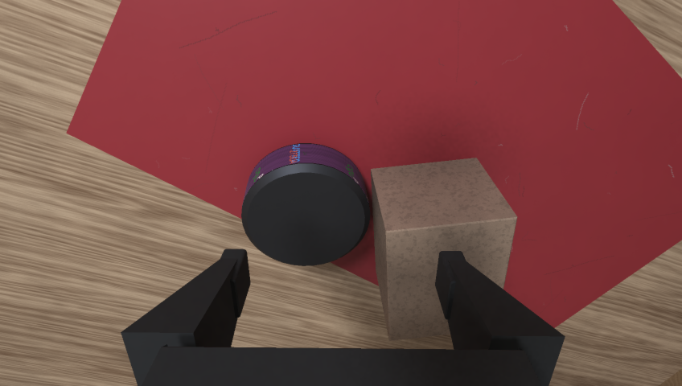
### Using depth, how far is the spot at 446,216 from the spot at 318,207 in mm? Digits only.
80

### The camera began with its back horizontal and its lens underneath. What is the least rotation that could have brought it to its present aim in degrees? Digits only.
34

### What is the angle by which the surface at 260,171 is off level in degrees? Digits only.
90

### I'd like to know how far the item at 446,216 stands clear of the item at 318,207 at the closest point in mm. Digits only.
5

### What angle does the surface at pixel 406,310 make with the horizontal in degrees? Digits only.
0

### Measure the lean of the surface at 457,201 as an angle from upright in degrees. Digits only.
0

